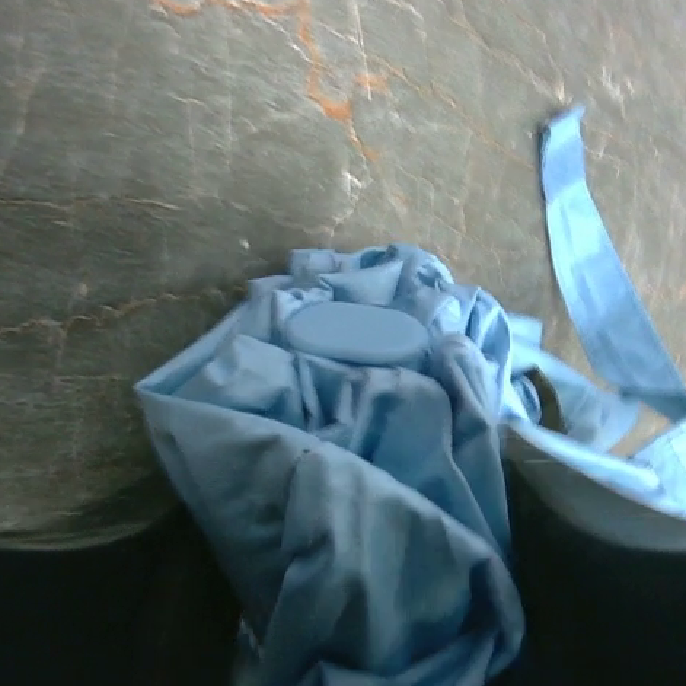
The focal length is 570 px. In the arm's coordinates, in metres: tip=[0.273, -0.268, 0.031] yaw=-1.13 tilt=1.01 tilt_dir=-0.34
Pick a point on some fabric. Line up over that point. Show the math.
Fabric: at (343, 488)
Going straight down, the gripper lands at: (308, 401)
Error right in the picture ≈ -0.051 m (measured parallel to the ground, though from here the point appears right of the landing spot)
Error up in the picture ≈ 0.014 m (measured parallel to the ground, though from here the point appears below the landing spot)
Picture right, in the arm's axes = (cos(yaw), sin(yaw)) = (cos(-1.13), sin(-1.13)) = (0.427, -0.904)
Picture up, in the arm's axes = (-sin(yaw), cos(yaw)) = (0.904, 0.427)
Move = error right × picture right + error up × picture up = -0.051 × (0.427, -0.904) + 0.014 × (0.904, 0.427) = (-0.009, 0.052) m
New position = tip + move = (0.273, -0.268) + (-0.009, 0.052) = (0.264, -0.216) m
Length of the move = √((-0.009)² + 0.052²) = 0.053 m
Already lined up (within 0.02 m)? 0.053 ≥ 0.02, so no
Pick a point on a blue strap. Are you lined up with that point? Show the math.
Blue strap: at (589, 280)
Going straight down, the gripper lands at: (308, 401)
Error right in the picture ≈ 0.176 m
Error up in the picture ≈ 0.021 m
Picture right, in the arm's axes = (cos(yaw), sin(yaw)) = (cos(-1.13), sin(-1.13)) = (0.427, -0.904)
Picture up, in the arm's axes = (-sin(yaw), cos(yaw)) = (0.904, 0.427)
Move = error right × picture right + error up × picture up = 0.176 × (0.427, -0.904) + 0.021 × (0.904, 0.427) = (0.094, -0.150) m
New position = tip + move = (0.273, -0.268) + (0.094, -0.150) = (0.367, -0.418) m
Length of the move = √(0.094² + (-0.150)²) = 0.177 m
Lined up (within 0.02 m)? 0.177 ≥ 0.02, so no
